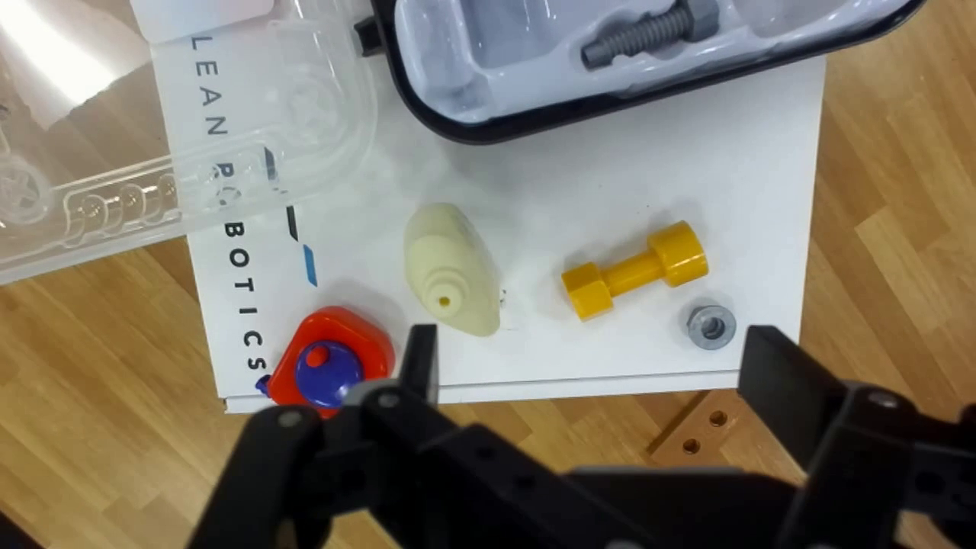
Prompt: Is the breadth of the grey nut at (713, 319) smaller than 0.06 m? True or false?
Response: true

